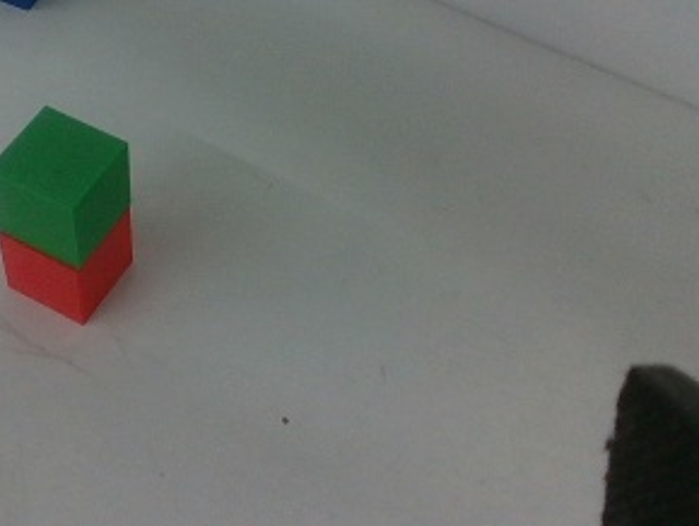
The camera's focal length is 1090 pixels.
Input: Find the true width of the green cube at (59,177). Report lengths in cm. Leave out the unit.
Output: 7.0
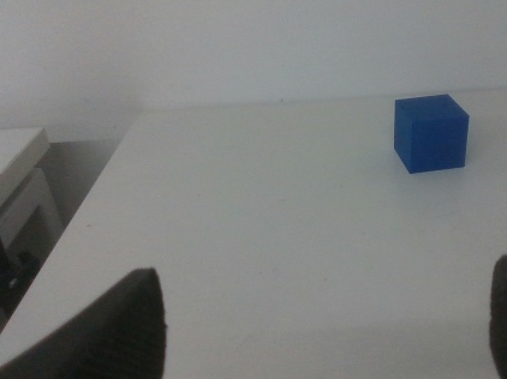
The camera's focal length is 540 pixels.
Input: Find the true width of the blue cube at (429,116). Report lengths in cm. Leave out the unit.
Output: 6.4
